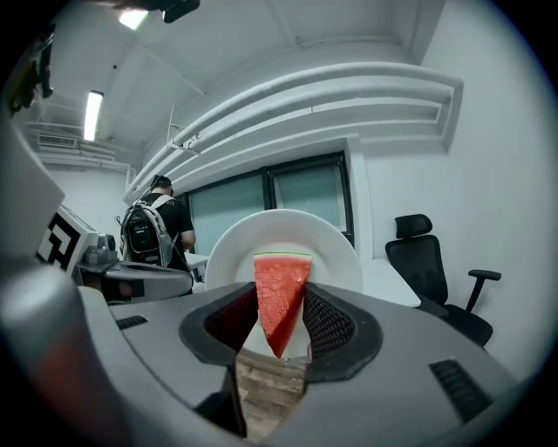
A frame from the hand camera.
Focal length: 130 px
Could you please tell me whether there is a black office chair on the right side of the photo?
Yes, there is a black office chair on the right.
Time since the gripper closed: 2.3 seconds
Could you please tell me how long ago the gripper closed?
2.3 seconds
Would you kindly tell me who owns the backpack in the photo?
I'm sorry, but I can't tell from the photo who owns the backpack.
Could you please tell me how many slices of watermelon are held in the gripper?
One slice
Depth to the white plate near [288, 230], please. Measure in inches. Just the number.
5.0
